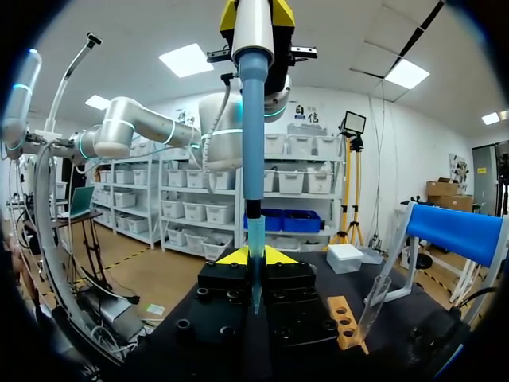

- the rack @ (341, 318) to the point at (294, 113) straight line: 2.5m
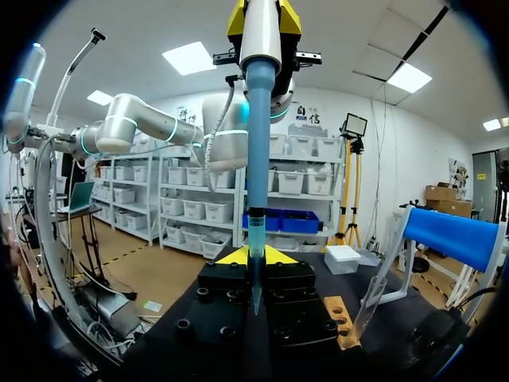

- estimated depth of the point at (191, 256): 2.0m
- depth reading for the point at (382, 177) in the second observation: 2.1m
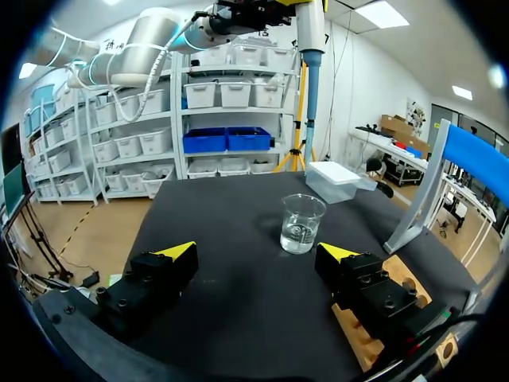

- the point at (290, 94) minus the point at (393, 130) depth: -0.3m
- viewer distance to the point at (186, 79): 1.4m
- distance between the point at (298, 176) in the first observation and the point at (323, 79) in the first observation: 1.6m
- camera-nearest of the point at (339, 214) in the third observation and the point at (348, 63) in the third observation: the point at (339, 214) in the third observation
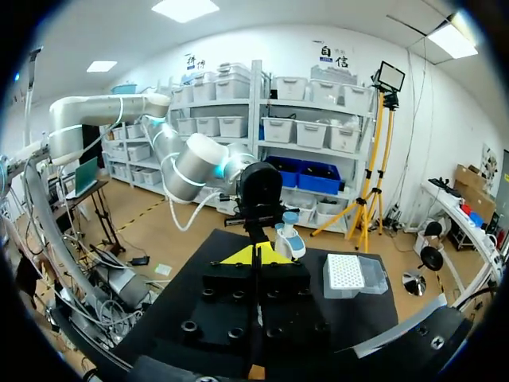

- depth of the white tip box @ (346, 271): 0.4m
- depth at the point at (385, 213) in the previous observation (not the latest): 0.3m
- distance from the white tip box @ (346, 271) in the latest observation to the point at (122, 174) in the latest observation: 4.0m
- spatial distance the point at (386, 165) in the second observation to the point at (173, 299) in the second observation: 3.3m
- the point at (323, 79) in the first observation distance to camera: 2.0m
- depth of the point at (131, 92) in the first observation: 2.1m
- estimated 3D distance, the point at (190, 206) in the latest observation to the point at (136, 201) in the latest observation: 1.1m
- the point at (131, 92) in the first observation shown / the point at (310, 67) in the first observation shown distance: 3.1m
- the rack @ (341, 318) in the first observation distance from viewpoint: 0.2m
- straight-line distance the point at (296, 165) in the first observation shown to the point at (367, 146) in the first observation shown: 1.2m
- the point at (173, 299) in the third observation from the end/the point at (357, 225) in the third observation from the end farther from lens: the point at (357, 225) in the third observation from the end
